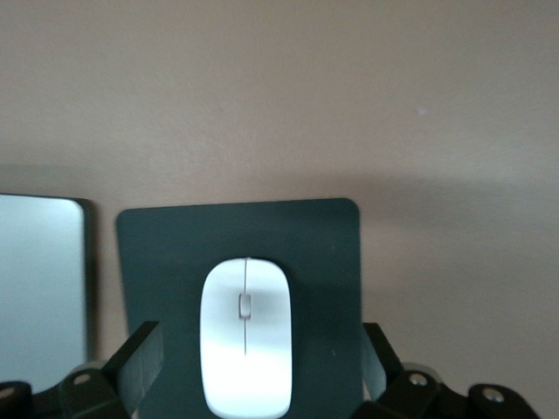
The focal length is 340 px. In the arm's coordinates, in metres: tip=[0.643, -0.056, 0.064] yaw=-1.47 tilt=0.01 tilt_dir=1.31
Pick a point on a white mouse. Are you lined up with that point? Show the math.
White mouse: at (246, 336)
Spot straight below the gripper: (267, 304)
Offset right in the picture ≈ -0.013 m
Offset up in the picture ≈ -0.022 m
Picture right, in the arm's axes = (cos(yaw), sin(yaw)) = (cos(-1.47), sin(-1.47)) = (0.101, -0.995)
Picture up, in the arm's axes = (-sin(yaw), cos(yaw)) = (0.995, 0.101)
Move = offset right × picture right + offset up × picture up = -0.013 × (0.101, -0.995) + (-0.022) × (0.995, 0.101) = (-0.023, 0.011) m
Target = tip + move = (0.643, -0.056) + (-0.023, 0.011) = (0.620, -0.045) m
Distance to move = √((-0.023)² + 0.011²) = 0.025 m
Lined up (within 0.02 m)? 0.025 ≥ 0.02, so no
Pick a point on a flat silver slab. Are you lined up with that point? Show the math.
Flat silver slab: at (38, 279)
Spot straight below the gripper: (267, 304)
Offset right in the picture ≈ -0.149 m
Offset up in the picture ≈ 0.017 m
Picture right, in the arm's axes = (cos(yaw), sin(yaw)) = (cos(-1.47), sin(-1.47)) = (0.101, -0.995)
Picture up, in the arm's axes = (-sin(yaw), cos(yaw)) = (0.995, 0.101)
Move = offset right × picture right + offset up × picture up = -0.149 × (0.101, -0.995) + 0.017 × (0.995, 0.101) = (0.002, 0.150) m
Target = tip + move = (0.643, -0.056) + (0.002, 0.150) = (0.645, 0.094) m
Distance to move = √(0.002² + 0.150²) = 0.150 m
Lined up (within 0.02 m)? 0.150 ≥ 0.02, so no
